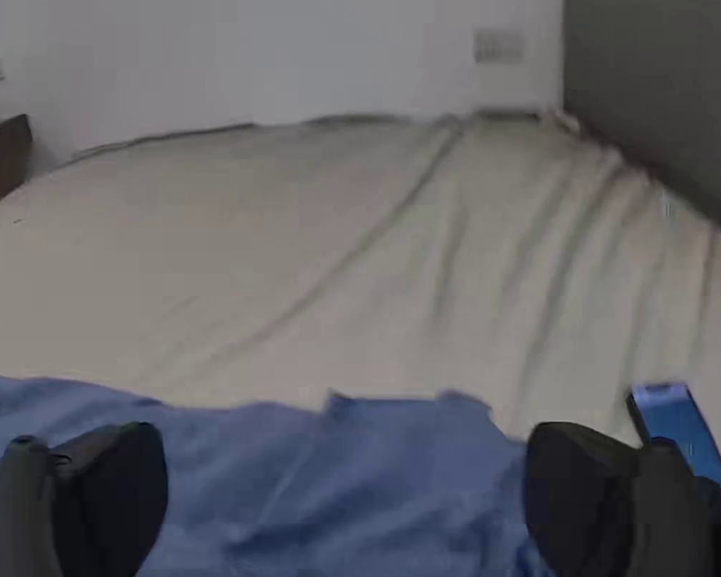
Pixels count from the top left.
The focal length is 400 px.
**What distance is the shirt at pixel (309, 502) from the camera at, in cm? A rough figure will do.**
23 centimetres

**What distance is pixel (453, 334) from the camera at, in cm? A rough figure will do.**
42 centimetres

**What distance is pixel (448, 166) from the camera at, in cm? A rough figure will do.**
87 centimetres

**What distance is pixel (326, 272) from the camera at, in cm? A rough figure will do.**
54 centimetres

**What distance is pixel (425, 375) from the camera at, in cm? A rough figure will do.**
38 centimetres

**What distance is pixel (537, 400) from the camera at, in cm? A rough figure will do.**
34 centimetres

